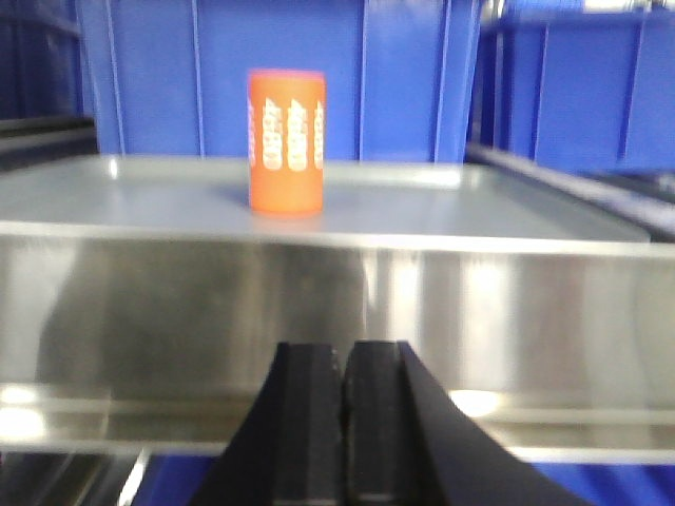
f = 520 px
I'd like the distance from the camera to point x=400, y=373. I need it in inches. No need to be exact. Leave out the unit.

4

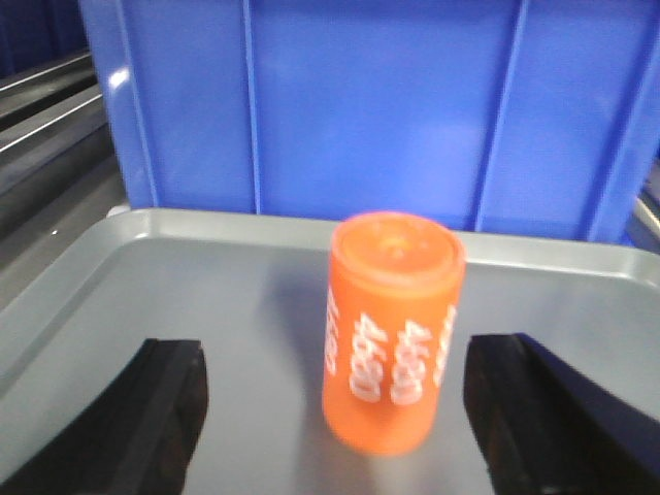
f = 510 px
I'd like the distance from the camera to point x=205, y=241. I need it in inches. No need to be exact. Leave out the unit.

13

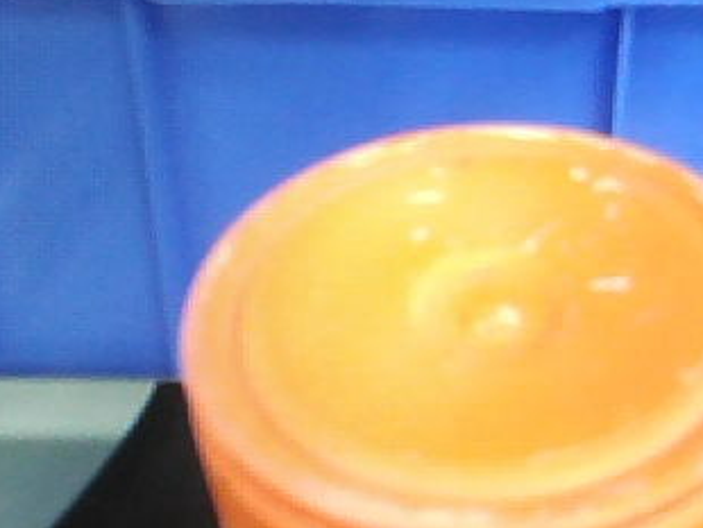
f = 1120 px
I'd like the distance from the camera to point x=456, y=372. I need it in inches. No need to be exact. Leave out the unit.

3

